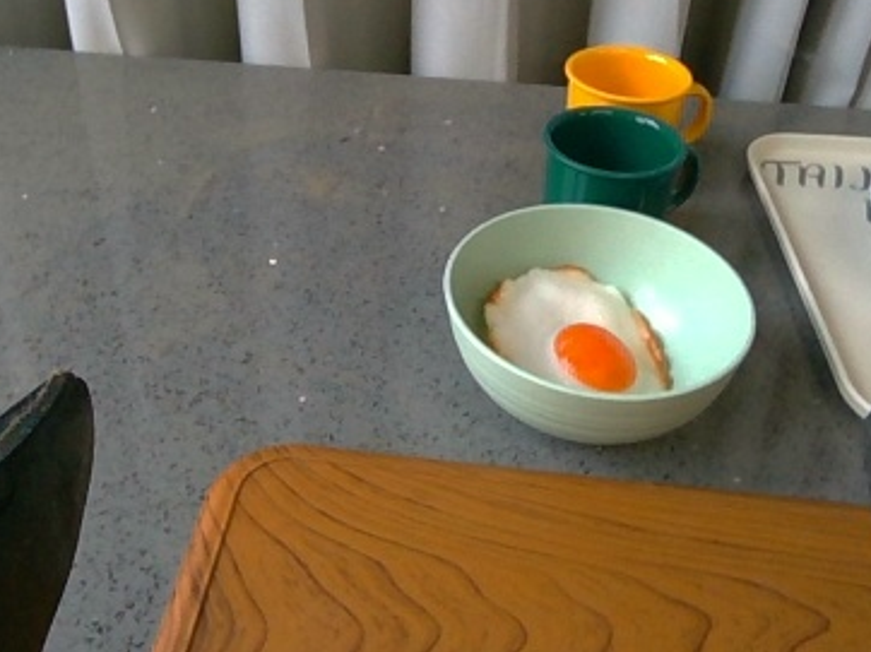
Relative to my fingers, the wooden board @ (376, 612) is on my left.
The wooden board @ (376, 612) is at a depth of 32.1 cm.
